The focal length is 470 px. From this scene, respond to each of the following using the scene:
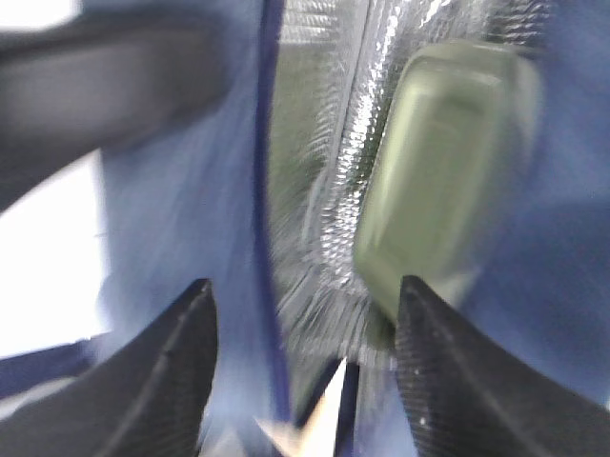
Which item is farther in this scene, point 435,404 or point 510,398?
point 435,404

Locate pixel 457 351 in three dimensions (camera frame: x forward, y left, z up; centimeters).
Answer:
(8.4, -2.7, -2.5)

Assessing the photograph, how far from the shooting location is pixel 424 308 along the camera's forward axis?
0.100 meters

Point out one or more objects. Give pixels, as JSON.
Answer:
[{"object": "sage-green lunch box", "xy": [444, 161]}]

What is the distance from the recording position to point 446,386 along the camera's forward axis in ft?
0.271

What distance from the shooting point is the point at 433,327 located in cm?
9.3

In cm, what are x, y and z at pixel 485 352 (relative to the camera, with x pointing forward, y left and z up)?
(8.4, -3.2, -2.5)

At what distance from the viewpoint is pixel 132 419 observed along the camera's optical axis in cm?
6.5

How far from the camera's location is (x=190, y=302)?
102mm

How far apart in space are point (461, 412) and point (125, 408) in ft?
0.168

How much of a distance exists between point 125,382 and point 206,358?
0.119 feet

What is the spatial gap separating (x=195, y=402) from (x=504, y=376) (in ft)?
0.208

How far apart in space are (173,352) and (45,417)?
0.97 inches

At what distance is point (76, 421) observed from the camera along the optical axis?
0.063m

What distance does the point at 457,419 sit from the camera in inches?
3.04

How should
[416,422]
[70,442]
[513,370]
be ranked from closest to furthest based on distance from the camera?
[70,442] < [513,370] < [416,422]

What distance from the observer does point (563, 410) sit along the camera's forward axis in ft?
0.217

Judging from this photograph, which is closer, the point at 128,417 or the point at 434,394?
the point at 128,417
